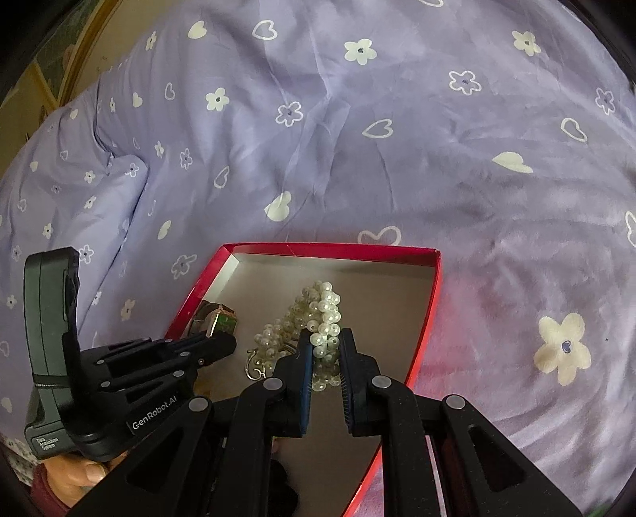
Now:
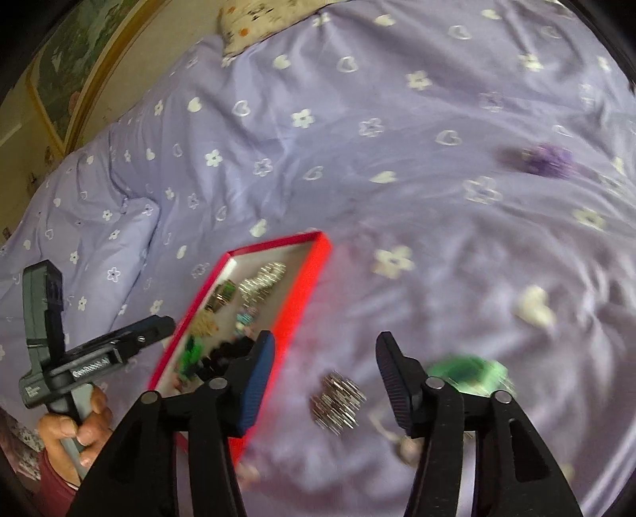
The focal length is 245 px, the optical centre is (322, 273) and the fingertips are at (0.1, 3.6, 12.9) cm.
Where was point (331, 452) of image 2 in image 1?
out of view
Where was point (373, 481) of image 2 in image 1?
out of view
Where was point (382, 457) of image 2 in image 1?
out of view
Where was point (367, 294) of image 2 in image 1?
[524, 414]
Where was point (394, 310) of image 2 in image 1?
[560, 448]
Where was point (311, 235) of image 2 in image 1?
[415, 255]
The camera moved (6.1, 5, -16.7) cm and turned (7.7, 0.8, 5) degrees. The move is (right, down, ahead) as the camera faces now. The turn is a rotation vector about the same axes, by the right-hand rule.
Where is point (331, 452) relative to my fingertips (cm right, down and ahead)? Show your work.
Match in image 1: out of view, so can't triangulate
Estimated depth ≈ 14.4 cm
Right of the camera ≈ 0.6 cm
Down from the camera ≈ 13.1 cm
Offset = (right, down, depth) - fingertips = (0.6, 13.1, 14.4) - (0.1, 3.6, 12.9) = (0.5, 9.5, 1.5) cm
Would the fingertips close on that exact spot? no
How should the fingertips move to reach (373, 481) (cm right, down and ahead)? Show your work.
Match in image 1: out of view, so can't triangulate
Estimated depth ≈ 11.5 cm
Right of the camera ≈ 3.3 cm
Down from the camera ≈ 13.7 cm
Offset = (right, down, depth) - fingertips = (3.3, 13.7, 11.5) - (0.1, 3.6, 12.9) = (3.2, 10.1, -1.4) cm
Would the fingertips close on that exact spot? no
